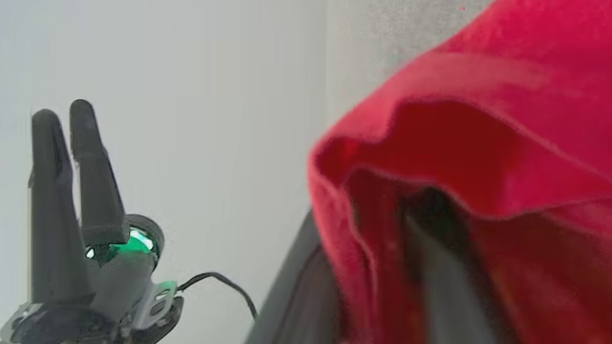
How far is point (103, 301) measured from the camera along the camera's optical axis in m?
0.235

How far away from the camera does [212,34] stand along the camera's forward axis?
2.227 feet

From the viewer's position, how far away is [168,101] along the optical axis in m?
0.707

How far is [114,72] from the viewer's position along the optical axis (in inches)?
27.15

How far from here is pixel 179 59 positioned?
2.260 feet

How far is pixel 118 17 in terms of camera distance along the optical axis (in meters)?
0.665

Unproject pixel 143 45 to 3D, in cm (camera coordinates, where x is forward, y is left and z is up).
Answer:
(68.2, 24.0, 18.9)

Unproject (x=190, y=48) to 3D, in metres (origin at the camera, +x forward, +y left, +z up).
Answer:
(0.684, 0.174, 0.188)

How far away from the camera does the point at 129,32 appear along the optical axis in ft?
2.211

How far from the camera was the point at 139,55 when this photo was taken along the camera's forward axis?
2.251 ft

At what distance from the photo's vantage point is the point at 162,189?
0.747 metres

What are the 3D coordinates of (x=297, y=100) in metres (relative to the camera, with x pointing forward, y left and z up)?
(0.709, 0.013, 0.115)
